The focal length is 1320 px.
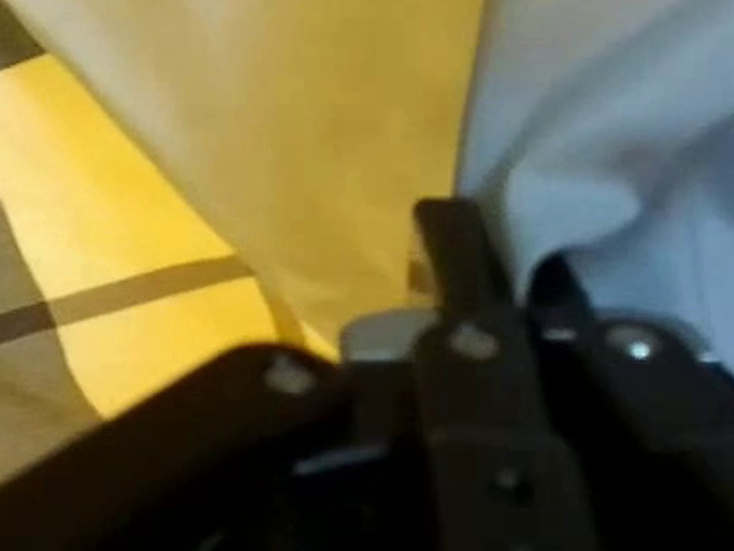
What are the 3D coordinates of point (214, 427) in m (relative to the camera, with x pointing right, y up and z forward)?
(-0.013, -0.013, 0.113)

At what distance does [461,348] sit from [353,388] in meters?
0.01

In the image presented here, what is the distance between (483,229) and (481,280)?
1.4cm

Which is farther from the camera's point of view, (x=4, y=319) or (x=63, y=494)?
(x=4, y=319)

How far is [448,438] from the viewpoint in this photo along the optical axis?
0.11 meters

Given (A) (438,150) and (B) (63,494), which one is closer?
(B) (63,494)

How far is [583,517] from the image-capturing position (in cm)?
9.8

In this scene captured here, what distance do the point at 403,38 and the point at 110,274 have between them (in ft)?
0.44

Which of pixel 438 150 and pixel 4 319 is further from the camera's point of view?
pixel 4 319

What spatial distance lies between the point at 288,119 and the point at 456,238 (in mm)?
206

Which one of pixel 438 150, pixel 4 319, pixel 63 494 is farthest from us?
pixel 4 319

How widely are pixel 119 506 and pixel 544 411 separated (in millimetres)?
39

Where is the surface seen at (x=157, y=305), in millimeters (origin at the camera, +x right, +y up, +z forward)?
(-66, -9, 412)

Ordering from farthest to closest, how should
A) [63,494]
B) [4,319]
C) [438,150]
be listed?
[4,319] > [438,150] > [63,494]

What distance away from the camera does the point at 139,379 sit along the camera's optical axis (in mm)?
423

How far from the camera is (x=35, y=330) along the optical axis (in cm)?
43.1

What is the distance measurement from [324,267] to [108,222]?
8.0cm

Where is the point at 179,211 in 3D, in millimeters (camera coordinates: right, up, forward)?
(-57, 19, 398)

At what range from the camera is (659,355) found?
130 millimetres

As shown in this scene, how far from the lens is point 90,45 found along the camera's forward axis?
36.7 centimetres

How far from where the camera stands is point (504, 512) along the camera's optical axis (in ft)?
0.32

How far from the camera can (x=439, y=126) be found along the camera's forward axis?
34.1 centimetres

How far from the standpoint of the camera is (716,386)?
0.13 m
